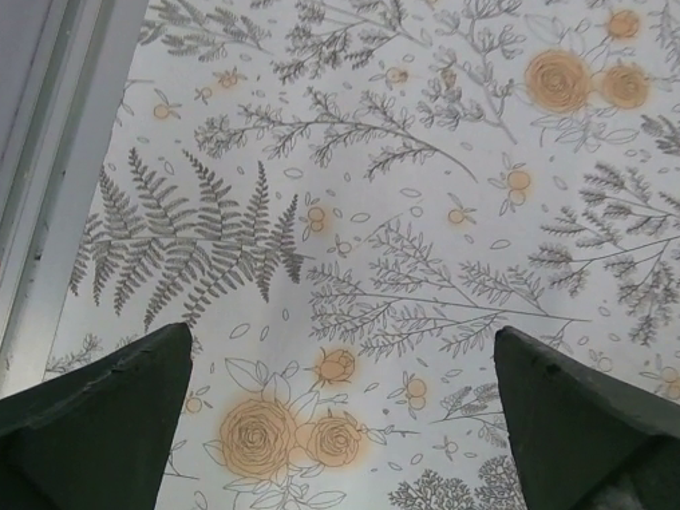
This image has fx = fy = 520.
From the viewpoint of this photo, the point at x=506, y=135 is 0.30 meters away.
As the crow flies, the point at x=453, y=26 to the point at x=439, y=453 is 0.25 meters.
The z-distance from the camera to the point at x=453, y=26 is 0.31 meters.
